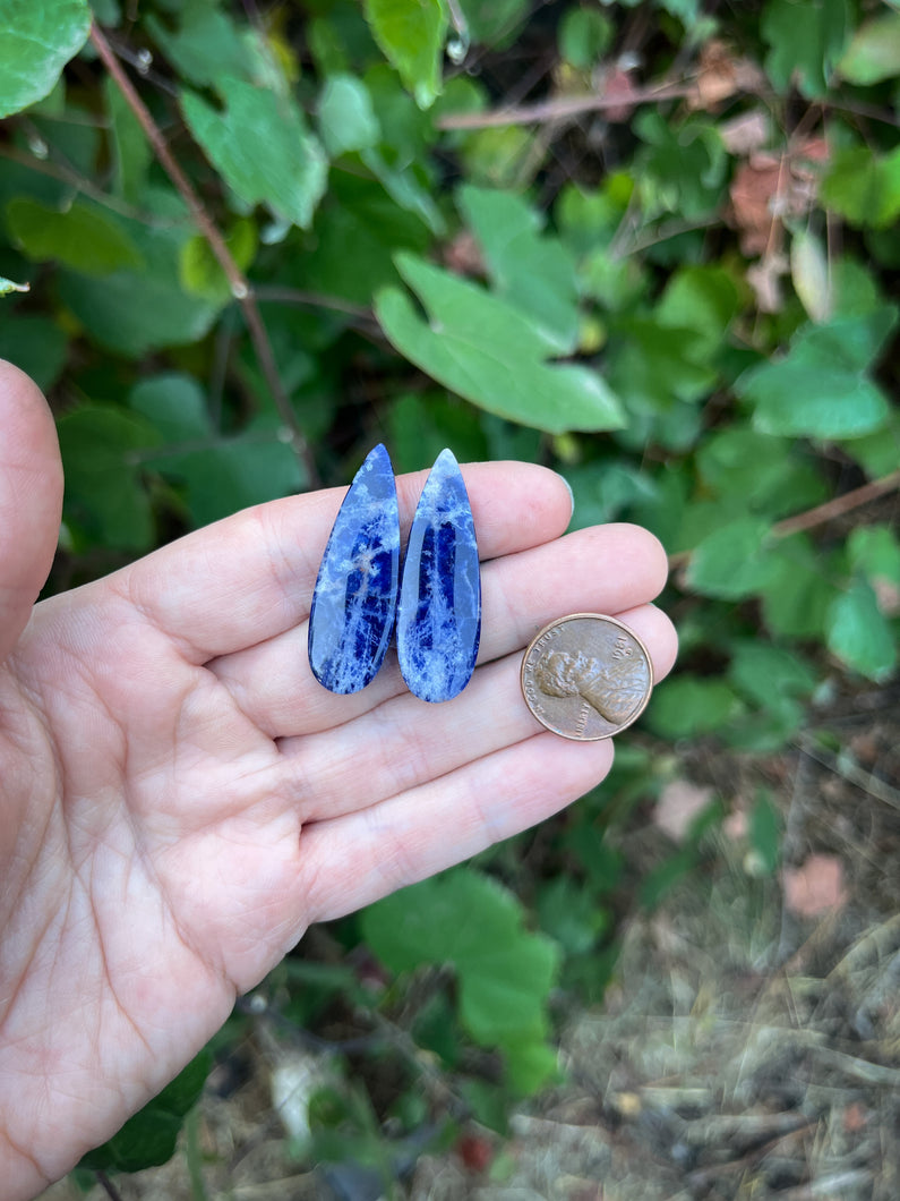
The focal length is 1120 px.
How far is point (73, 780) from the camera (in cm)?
15.2
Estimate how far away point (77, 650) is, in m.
0.15
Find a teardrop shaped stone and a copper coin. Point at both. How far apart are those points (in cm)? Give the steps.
Teardrop shaped stone: pixel (440, 589), depth ≈ 16.4 cm
Copper coin: pixel (586, 676), depth ≈ 16.1 cm
Difference across the image ≈ 2.5 cm
Depth difference = 16.4 − 16.1 = 0.3 cm
Total distance = √(difference across the image² + depth difference²) = √(2.5² + 0.3²) = 2.5 cm
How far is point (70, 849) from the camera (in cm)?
15.2
